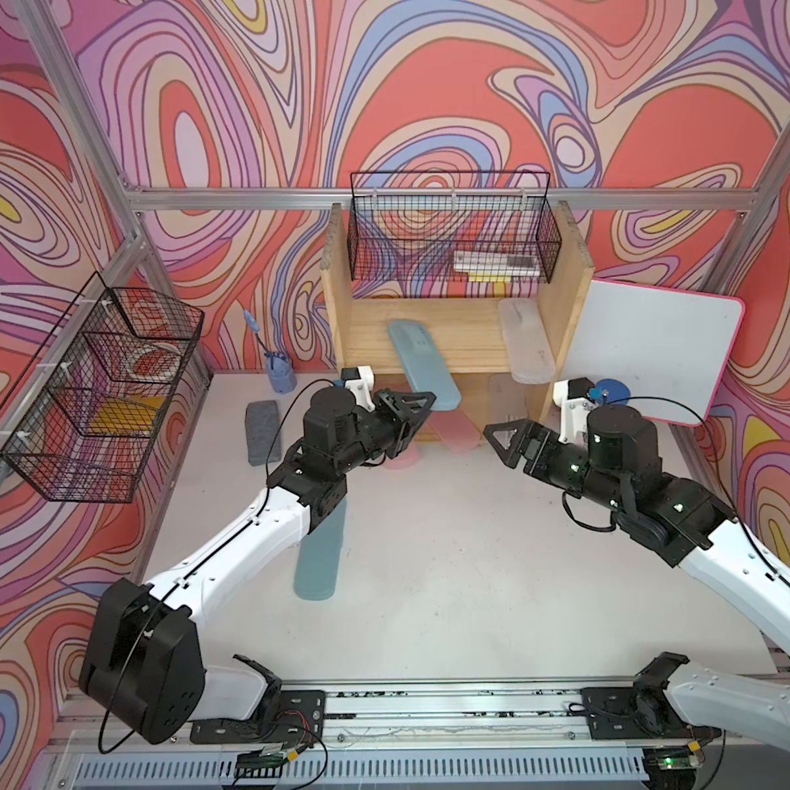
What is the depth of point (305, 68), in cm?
78.1
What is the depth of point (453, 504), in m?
0.996
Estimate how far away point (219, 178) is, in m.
0.903
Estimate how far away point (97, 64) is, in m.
0.759
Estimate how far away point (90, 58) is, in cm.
74.9
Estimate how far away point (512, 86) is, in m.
0.808
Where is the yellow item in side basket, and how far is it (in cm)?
(135, 414), 72.6 cm
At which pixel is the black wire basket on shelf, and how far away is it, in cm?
(453, 225), 98.2 cm
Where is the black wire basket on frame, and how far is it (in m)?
(81, 424), 0.750 m
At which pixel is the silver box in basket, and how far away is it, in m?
(480, 264), 0.833 m
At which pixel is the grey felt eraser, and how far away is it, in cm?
(262, 416), 110.5 cm
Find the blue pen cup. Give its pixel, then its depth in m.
(282, 367), 1.127 m
